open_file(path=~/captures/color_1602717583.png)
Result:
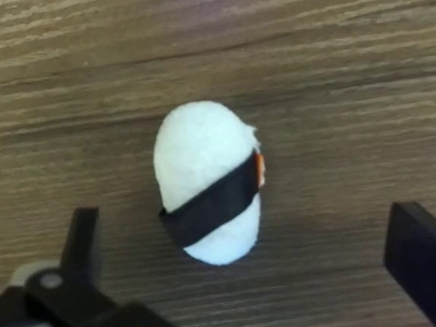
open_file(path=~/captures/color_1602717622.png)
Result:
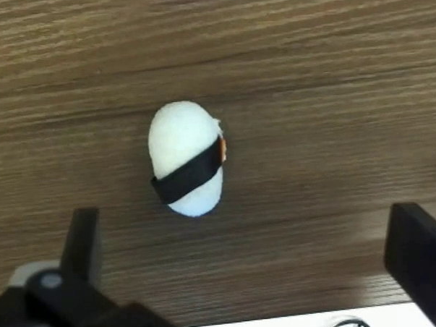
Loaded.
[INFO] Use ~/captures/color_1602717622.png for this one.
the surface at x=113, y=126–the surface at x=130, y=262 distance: 87 millimetres.
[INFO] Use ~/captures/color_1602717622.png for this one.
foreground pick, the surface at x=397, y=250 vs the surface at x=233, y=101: The surface at x=397, y=250.
